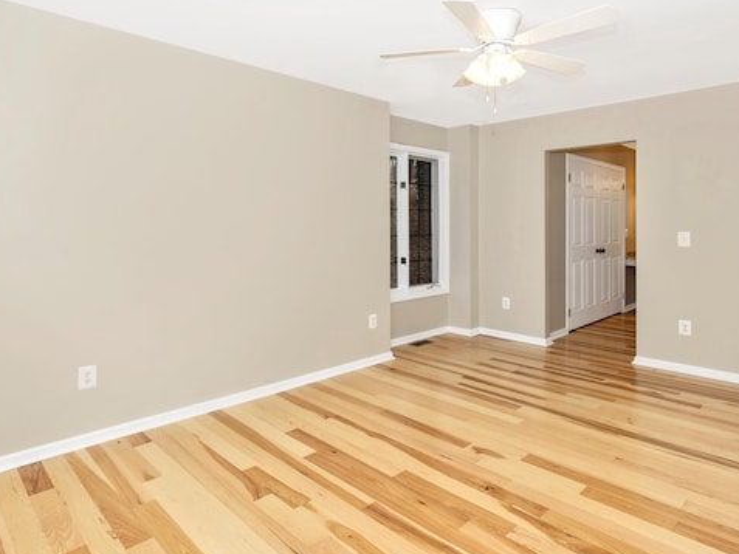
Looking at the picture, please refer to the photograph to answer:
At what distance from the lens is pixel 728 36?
2.73m

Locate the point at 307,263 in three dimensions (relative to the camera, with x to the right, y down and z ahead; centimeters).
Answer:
(-49, -11, 382)

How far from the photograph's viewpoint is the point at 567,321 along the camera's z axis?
5443 mm

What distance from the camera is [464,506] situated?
2.22 metres

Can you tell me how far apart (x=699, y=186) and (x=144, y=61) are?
4.32 metres

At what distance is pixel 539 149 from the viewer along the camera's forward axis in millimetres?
4839

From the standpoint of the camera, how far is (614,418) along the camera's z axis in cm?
316

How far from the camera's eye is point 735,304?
3.81 m

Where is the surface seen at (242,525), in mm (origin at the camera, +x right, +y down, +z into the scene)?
(-539, 1051, 2118)

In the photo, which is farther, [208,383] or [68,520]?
[208,383]

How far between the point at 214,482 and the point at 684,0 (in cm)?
340

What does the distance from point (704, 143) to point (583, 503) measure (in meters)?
3.22

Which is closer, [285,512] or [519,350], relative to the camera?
[285,512]

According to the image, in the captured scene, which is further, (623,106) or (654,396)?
(623,106)

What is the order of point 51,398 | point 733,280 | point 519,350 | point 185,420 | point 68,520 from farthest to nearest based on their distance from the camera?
point 519,350 → point 733,280 → point 185,420 → point 51,398 → point 68,520

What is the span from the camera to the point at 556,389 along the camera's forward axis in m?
3.72

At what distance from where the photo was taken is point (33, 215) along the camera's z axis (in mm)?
2557

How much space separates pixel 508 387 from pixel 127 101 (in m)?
3.33

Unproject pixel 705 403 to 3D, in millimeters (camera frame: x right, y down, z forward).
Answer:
(2390, 888, 3402)

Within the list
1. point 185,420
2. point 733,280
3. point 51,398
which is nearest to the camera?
point 51,398

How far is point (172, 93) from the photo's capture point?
298 cm

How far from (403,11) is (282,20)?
2.24 feet

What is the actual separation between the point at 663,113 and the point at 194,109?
12.7 feet
